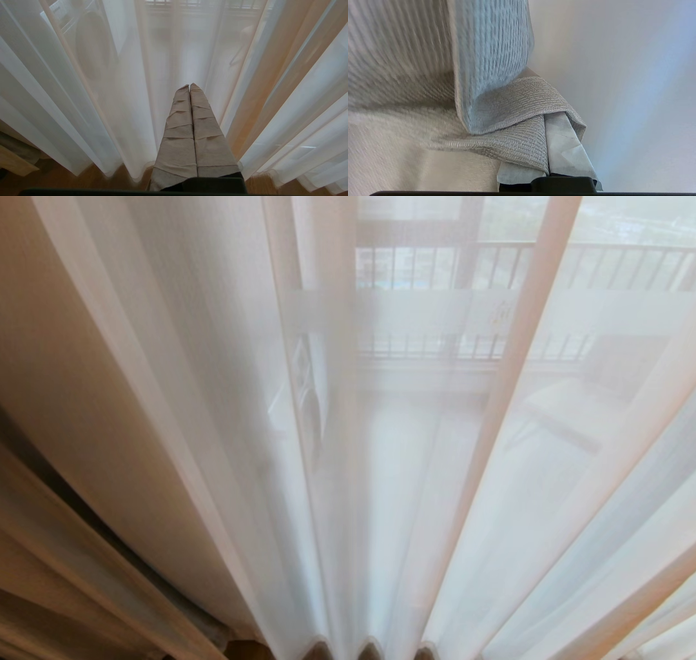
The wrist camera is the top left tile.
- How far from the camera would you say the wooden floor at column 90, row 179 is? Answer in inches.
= 42.8
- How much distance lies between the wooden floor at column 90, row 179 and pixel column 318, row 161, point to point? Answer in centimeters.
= 125.7
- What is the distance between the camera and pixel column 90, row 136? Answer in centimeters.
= 90.3
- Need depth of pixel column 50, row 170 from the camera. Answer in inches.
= 44.0
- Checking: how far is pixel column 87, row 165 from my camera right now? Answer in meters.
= 1.123
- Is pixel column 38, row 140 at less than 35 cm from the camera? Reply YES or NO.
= NO.
